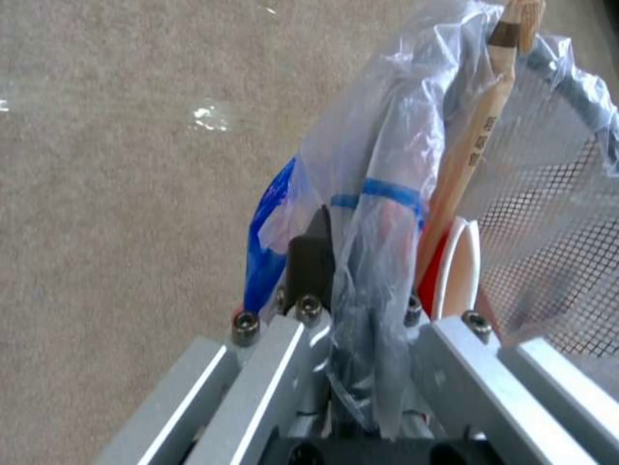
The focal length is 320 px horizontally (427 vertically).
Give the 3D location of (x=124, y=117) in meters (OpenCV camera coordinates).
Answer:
(-0.257, -0.119, 0.435)

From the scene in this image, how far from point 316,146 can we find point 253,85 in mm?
463

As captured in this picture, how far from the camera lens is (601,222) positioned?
16.5 centimetres

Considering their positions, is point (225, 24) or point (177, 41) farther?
point (225, 24)

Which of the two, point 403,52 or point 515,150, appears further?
point 515,150

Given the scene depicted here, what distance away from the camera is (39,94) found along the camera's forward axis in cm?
39.4

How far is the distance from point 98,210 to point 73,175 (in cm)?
4.3

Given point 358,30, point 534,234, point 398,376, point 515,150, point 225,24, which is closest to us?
point 398,376

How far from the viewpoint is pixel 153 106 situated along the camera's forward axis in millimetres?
459

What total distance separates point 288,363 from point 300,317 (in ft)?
0.06

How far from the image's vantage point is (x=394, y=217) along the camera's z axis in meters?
0.09

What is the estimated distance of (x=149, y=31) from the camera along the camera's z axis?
1.575 ft

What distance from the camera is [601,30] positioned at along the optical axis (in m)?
1.62

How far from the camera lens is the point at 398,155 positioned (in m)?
0.09

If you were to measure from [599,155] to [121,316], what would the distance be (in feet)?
1.47

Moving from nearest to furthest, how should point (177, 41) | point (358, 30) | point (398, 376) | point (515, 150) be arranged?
point (398, 376) < point (515, 150) < point (177, 41) < point (358, 30)

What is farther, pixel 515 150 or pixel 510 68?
pixel 515 150

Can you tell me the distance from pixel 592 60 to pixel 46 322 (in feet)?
6.79

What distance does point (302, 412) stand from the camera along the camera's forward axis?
0.303 feet

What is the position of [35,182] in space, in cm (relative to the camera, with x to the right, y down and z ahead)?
(-32.6, -4.4, 37.2)

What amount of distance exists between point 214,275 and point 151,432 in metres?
0.40

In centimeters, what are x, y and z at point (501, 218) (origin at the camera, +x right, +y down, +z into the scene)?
(11.4, -0.6, 18.6)

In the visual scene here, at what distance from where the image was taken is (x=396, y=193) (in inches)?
3.66
